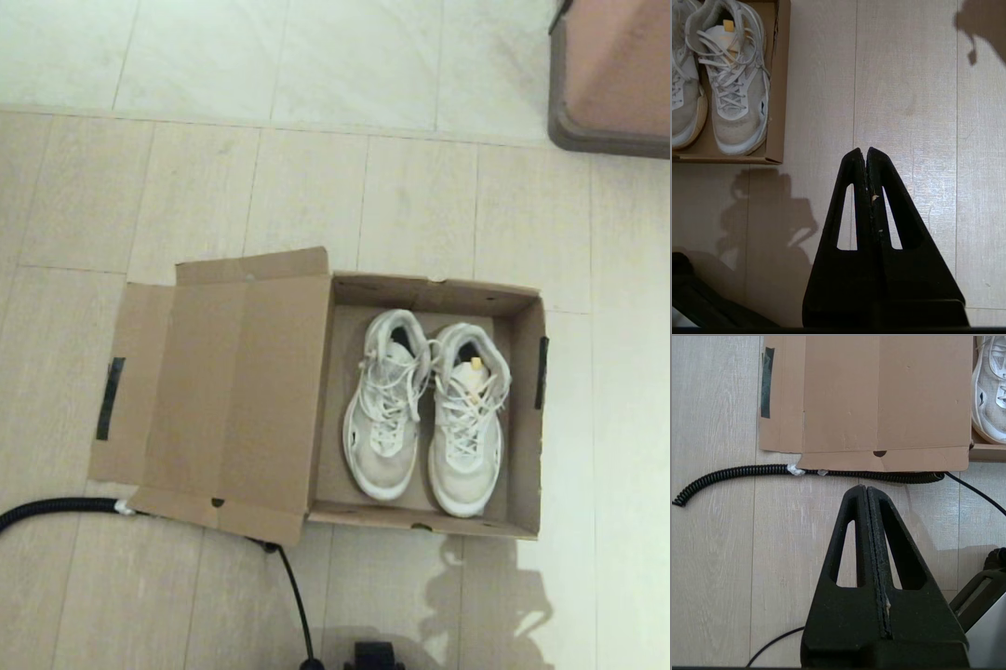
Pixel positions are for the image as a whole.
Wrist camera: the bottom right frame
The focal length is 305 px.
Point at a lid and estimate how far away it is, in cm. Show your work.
Pixel: (885, 397)
Endpoints: (759, 404), (970, 404)
Size in pixels = 970 − 759 = 211 px
Real size ≈ 39.8 cm
Depth = focal length × real size ÷ size in pixels = 305 × 39.8 ÷ 211 = 57.5 cm
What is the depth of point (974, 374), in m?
0.589
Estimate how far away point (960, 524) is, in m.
0.622
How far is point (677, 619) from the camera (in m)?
0.621
